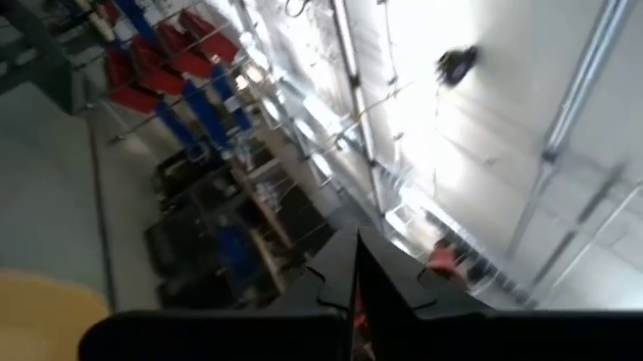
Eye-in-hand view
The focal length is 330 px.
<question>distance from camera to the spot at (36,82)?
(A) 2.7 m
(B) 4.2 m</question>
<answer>A</answer>
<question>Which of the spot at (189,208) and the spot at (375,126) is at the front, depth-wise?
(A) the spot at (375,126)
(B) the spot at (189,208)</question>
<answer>B</answer>
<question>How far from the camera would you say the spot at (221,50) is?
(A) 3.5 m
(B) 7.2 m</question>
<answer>A</answer>
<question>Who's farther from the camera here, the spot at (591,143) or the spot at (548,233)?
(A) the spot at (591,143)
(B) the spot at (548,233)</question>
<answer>B</answer>
